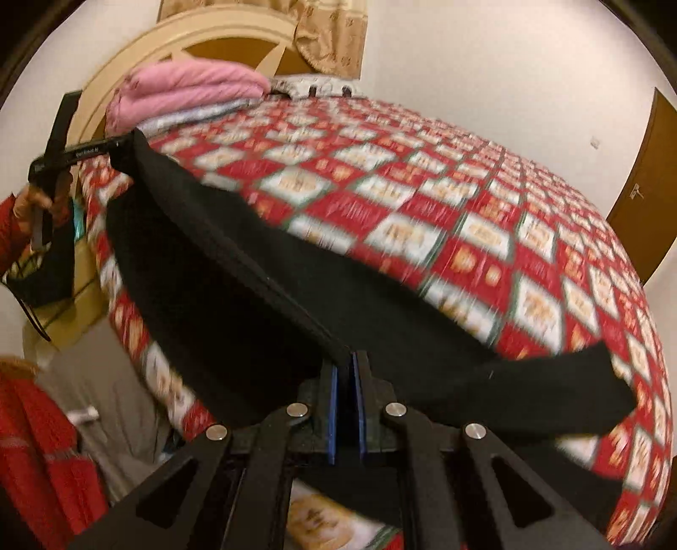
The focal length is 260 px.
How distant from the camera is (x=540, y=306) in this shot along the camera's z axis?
243 mm

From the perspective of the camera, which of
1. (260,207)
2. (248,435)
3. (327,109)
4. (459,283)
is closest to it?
(248,435)

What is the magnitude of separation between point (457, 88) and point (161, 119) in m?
2.143

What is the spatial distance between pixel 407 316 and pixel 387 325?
0.020 m

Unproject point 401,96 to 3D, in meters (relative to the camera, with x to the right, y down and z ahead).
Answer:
(0.529, -1.718, 1.785)

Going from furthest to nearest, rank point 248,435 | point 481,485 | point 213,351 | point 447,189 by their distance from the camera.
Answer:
point 447,189 → point 213,351 → point 248,435 → point 481,485

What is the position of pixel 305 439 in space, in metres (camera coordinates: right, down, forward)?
(-0.011, 0.043, 0.066)

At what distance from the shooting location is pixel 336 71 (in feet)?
4.165

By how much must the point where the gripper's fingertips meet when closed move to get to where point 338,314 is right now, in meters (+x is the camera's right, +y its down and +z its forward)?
(-0.004, -0.017, 0.076)

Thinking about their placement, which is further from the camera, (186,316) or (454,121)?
(454,121)

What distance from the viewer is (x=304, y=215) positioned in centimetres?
30.1

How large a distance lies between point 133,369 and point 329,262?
25.7cm

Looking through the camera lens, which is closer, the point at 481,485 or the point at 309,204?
the point at 481,485

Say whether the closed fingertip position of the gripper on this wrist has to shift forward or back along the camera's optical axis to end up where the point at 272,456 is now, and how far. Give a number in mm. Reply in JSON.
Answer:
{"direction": "back", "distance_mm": 73}

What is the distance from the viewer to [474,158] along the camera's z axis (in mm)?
651

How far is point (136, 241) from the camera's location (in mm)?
241

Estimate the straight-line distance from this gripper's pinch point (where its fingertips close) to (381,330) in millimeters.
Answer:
73

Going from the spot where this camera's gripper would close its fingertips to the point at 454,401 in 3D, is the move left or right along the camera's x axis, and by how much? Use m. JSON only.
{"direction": "right", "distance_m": 0.073}

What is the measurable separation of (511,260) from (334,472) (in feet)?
1.051

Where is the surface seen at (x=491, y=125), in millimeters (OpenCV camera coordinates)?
(1236, -1366, 1559)

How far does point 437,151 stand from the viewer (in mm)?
608

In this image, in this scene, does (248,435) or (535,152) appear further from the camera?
(535,152)

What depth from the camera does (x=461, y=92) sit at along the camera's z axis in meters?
1.508

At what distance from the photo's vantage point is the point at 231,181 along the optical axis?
338 millimetres

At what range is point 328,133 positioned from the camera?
0.552 meters

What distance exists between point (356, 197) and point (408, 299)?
0.190 m

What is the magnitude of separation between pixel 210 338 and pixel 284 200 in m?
0.205
